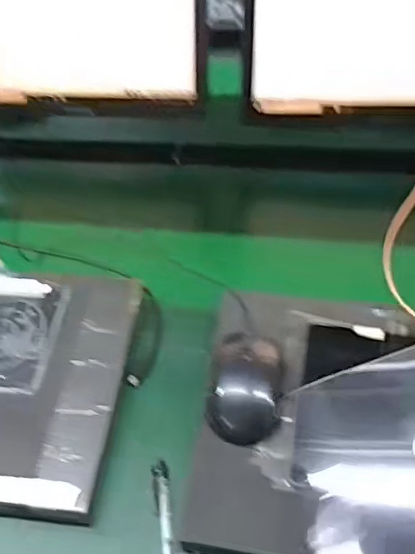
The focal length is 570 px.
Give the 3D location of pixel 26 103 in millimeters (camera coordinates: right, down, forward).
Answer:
(-258, -242, 819)

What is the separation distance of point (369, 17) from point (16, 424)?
1.944 ft

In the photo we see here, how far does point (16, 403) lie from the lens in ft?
1.610

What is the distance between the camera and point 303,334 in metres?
0.539

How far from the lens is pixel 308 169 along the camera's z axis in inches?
33.02

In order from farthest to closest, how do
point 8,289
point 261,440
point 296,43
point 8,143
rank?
1. point 8,143
2. point 296,43
3. point 8,289
4. point 261,440

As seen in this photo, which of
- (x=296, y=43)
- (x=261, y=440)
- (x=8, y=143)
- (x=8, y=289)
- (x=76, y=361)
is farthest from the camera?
(x=8, y=143)

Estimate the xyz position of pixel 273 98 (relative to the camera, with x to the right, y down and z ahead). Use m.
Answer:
(0.082, -0.225, 0.777)

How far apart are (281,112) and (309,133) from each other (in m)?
0.050

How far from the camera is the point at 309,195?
85.7 cm

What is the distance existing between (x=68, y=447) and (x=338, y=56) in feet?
1.847

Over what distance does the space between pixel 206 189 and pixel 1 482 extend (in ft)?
1.736

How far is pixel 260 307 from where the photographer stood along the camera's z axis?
22.26 inches

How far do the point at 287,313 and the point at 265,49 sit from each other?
357 mm

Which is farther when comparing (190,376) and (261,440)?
(190,376)

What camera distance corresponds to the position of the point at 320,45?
2.414 feet

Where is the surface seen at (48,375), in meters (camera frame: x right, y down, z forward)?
(-0.149, 0.092, 0.512)

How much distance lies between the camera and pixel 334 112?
30.89 inches

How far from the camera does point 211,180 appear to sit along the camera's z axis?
2.774 feet

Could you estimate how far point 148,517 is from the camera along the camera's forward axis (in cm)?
44.1

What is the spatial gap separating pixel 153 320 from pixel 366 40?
42.0 centimetres

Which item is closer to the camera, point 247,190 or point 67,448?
point 67,448
